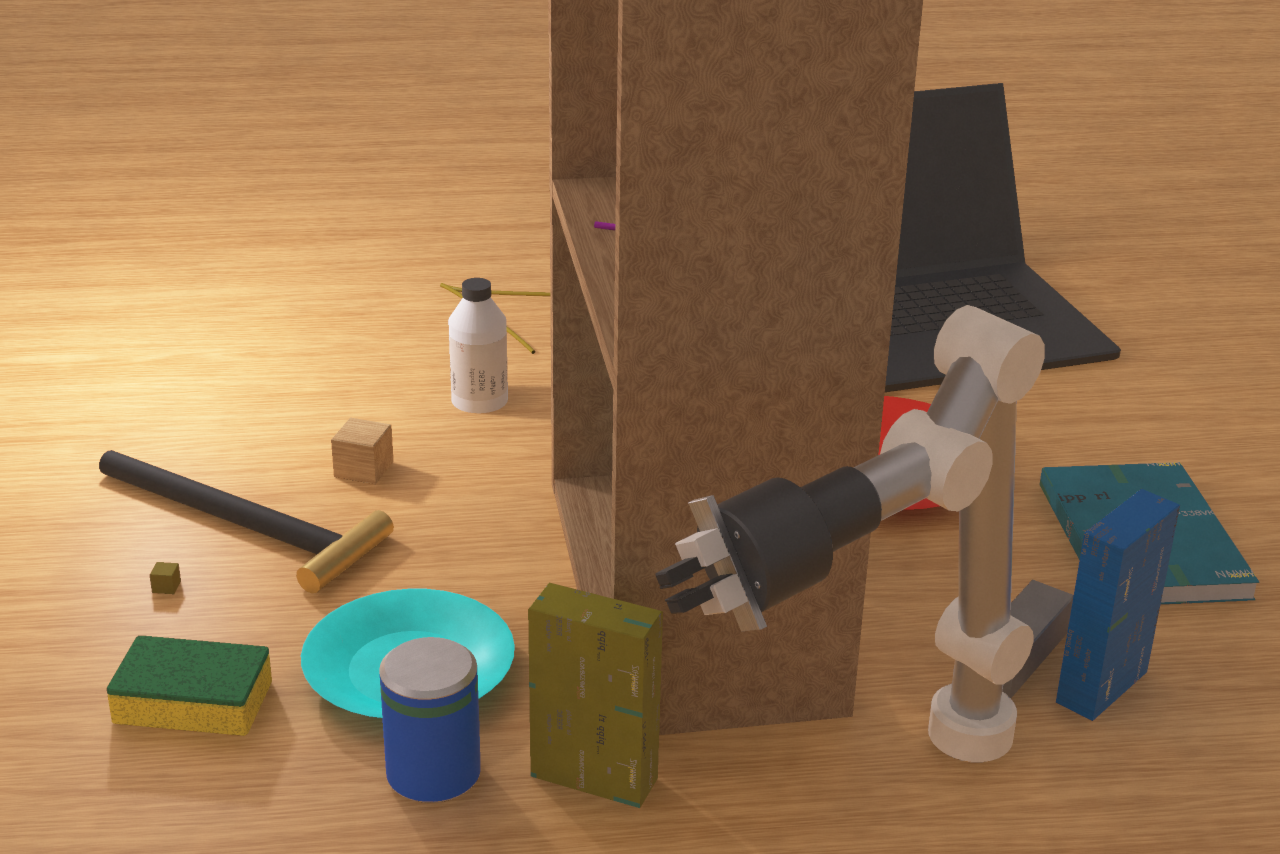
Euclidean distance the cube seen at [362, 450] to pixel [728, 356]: 0.58 metres.
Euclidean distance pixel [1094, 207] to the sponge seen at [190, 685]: 1.44 metres.
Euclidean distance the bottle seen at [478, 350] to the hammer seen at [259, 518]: 0.31 metres.
